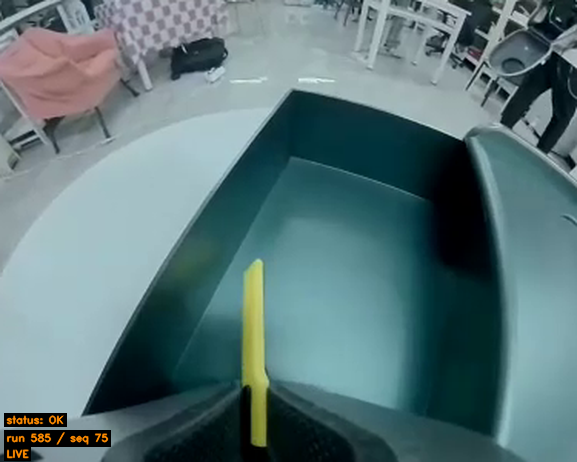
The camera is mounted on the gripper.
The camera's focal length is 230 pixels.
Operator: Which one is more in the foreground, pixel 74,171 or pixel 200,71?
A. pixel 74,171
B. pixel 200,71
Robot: A. pixel 74,171
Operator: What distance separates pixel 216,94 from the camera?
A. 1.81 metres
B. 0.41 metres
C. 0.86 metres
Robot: A. 1.81 metres
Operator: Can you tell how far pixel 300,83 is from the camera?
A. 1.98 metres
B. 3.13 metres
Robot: A. 1.98 metres
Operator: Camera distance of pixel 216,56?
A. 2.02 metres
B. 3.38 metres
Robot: A. 2.02 metres
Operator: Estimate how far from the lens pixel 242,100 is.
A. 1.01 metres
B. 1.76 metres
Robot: B. 1.76 metres
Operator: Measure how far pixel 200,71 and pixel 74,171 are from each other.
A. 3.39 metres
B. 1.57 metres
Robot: B. 1.57 metres
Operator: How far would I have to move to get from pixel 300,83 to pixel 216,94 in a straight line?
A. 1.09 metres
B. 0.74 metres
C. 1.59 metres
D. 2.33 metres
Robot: B. 0.74 metres
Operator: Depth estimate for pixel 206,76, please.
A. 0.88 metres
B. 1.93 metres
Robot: B. 1.93 metres
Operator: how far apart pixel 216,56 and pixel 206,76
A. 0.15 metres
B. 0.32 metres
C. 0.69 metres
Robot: B. 0.32 metres
